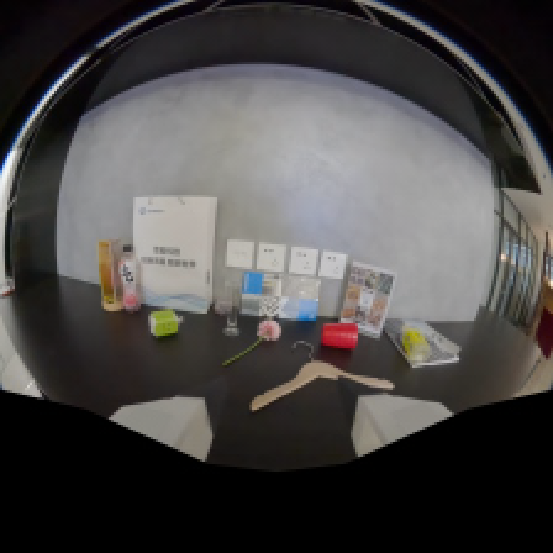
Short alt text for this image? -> Assorted items on a dark table, fisheye view
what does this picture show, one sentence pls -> A wide-angle wrist or gripper camera view of assorted household items laid out on a dark table in front of a grey wall.
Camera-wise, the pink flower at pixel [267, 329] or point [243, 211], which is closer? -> pink flower at pixel [267, 329]
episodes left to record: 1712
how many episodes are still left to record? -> 1712 episodes
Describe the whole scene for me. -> A fisheye view of a dark tabletop against a plain grey wall, with a row of white socket or switch plates on the wall. Assorted items are spread over the table, including a wooden hanger, a pink flower, a red cup, a bottle, a white document with printed text and some packets. Two pale gripper parts show at the bottom edge, and there are windows off to the right.
